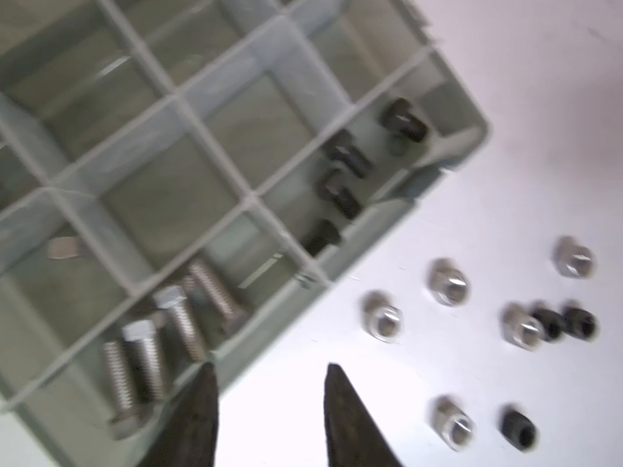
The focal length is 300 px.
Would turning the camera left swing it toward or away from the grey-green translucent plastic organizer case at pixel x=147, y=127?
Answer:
Toward.
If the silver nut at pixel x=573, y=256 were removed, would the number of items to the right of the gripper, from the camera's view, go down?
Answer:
Yes.
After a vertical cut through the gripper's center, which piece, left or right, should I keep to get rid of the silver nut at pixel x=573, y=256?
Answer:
Left.
